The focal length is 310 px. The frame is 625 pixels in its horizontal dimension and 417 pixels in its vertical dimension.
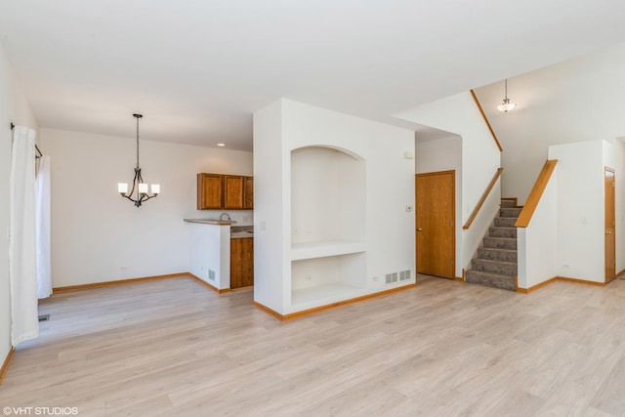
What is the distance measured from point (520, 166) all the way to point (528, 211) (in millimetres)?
2880

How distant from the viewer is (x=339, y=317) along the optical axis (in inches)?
161

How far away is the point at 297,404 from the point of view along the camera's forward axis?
7.52ft

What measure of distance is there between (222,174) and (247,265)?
243 centimetres

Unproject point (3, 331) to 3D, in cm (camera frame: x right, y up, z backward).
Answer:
(-273, -109, -273)

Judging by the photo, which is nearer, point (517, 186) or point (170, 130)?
point (170, 130)

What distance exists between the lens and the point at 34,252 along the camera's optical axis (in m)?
3.28

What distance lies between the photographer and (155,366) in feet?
9.41

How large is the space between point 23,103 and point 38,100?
30 centimetres

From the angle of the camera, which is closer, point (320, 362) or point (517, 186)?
point (320, 362)

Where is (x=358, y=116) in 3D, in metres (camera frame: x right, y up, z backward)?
(0.72, 1.43, -4.81)

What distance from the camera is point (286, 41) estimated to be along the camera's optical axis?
2605 mm

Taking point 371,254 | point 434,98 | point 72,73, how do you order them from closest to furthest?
point 72,73, point 434,98, point 371,254

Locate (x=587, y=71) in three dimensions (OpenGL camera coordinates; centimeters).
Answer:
(584, 290, -657)

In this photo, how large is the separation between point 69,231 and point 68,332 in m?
2.66

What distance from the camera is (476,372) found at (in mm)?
2699

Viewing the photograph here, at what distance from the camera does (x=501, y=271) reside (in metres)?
5.66

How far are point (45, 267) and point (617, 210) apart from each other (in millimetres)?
10317

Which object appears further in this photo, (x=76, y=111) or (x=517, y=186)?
(x=517, y=186)

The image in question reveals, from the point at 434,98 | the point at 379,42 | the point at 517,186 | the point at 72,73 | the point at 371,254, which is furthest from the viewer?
the point at 517,186

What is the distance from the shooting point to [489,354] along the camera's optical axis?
3.02 metres

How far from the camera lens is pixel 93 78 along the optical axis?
131 inches

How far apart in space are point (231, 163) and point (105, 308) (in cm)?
402
